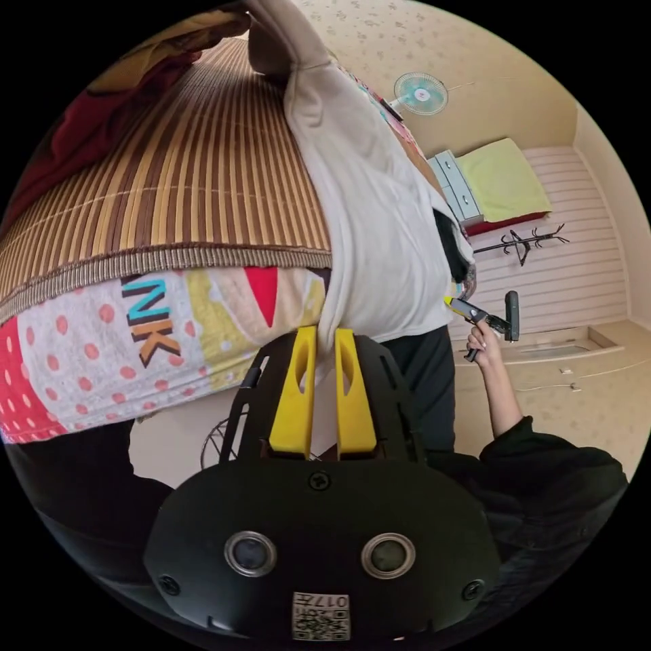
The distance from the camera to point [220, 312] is 15 cm.
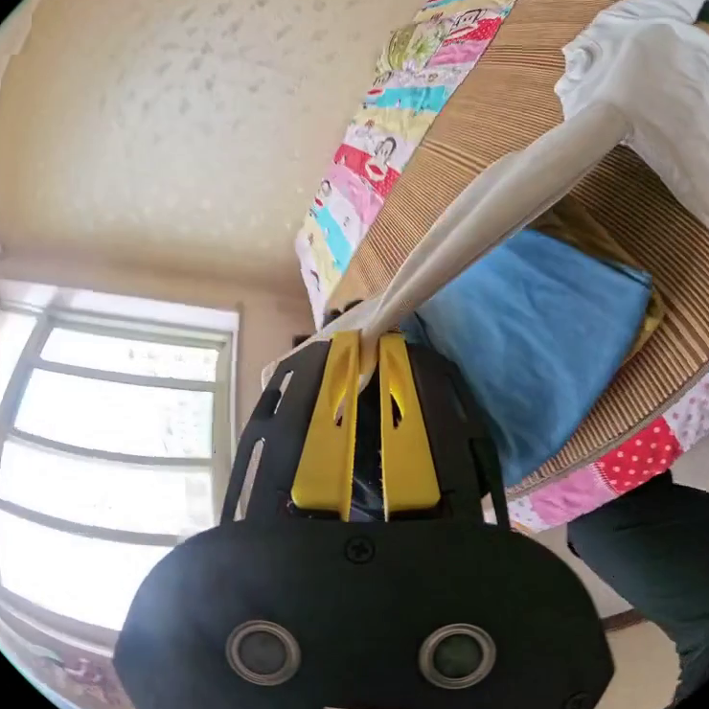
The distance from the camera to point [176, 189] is 168 cm.
